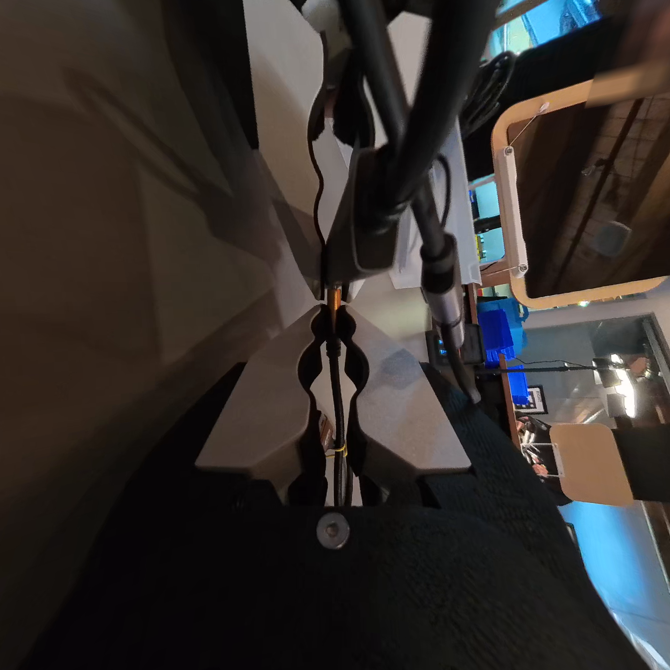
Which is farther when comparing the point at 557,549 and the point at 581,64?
the point at 581,64

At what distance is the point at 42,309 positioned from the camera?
2.97 inches

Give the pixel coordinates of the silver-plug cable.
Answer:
(447, 290)

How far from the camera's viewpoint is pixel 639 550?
2.53 m

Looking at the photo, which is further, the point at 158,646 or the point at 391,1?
the point at 391,1

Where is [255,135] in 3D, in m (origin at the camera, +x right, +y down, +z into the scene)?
(-0.028, -0.071, 0.100)

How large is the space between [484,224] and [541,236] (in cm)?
16.6

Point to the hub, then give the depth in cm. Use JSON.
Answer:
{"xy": [362, 217], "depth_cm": 6.4}

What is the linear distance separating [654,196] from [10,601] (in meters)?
0.77

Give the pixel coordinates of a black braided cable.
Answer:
(337, 391)

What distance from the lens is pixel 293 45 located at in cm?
9.2

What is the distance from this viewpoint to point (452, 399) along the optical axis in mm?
82

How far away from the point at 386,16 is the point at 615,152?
616 mm

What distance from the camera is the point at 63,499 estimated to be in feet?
0.24

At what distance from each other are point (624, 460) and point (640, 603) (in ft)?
8.29

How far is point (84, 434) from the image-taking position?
0.261 feet

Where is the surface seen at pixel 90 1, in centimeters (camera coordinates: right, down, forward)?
(-8.3, -11.2, 9.5)

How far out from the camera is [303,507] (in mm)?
53

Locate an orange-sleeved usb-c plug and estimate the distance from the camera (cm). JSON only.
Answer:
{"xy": [333, 299], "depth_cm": 12.7}

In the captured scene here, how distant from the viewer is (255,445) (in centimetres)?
6.9

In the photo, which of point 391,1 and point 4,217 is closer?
point 4,217
